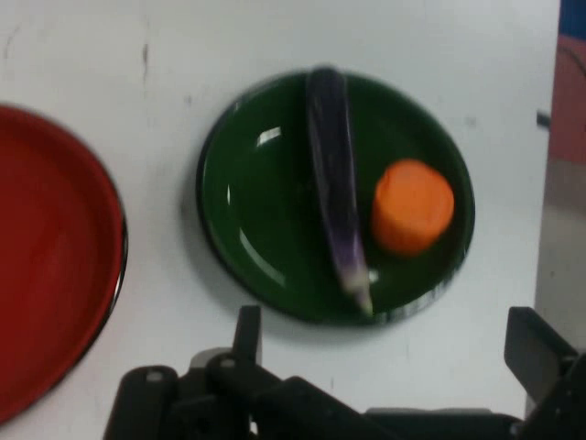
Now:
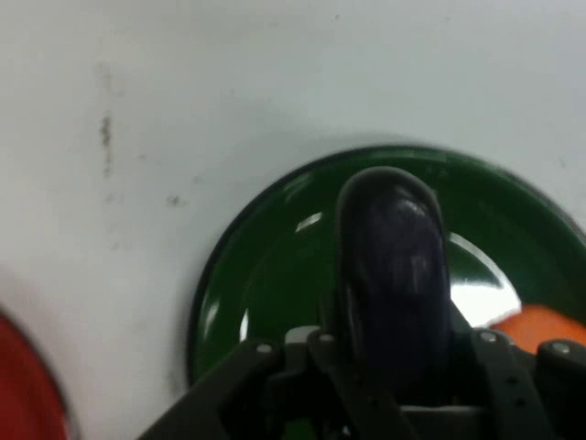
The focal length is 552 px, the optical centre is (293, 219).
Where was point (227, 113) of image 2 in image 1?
[227, 51]
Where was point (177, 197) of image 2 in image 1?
[190, 97]
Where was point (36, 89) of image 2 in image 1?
[98, 23]
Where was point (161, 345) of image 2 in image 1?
[175, 183]
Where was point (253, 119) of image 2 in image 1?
[244, 57]
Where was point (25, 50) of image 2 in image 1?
out of view
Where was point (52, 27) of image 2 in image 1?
out of view
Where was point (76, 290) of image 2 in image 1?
[119, 145]
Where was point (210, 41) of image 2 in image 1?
[218, 7]
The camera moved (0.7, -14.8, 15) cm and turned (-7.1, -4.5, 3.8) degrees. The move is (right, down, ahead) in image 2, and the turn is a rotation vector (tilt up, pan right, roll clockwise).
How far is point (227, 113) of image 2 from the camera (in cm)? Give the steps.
Same point in image 1: (227, 51)
Lens distortion: small
Corrected for the turn = (227, 51) rotated by (7.1, 4.5, -3.8) degrees = (255, -22)
Parallax in y = -22 - 113 = -135 px
Pixels from centre = -22 - 219 = -241 px
Depth = (focal length × move down - pixels from centre × move ahead) / parallax = (552 × (-14.8) - (-241) × 15) / (-135) = (-8169.6 - (-3615)) / (-135) = -4554.6 / (-135) = 33.7 cm
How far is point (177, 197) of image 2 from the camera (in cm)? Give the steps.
Same point in image 1: (190, 97)
Lens distortion: small
Corrected for the turn = (190, 97) rotated by (7.1, 4.5, -3.8) degrees = (221, 31)
Parallax in y = 31 - 197 = -166 px
Pixels from centre = 31 - 219 = -188 px
Depth = (focal length × move down - pixels from centre × move ahead) / parallax = (552 × (-14.8) - (-188) × 15) / (-166) = (-8169.6 - (-2820)) / (-166) = -5349.6 / (-166) = 32.2 cm
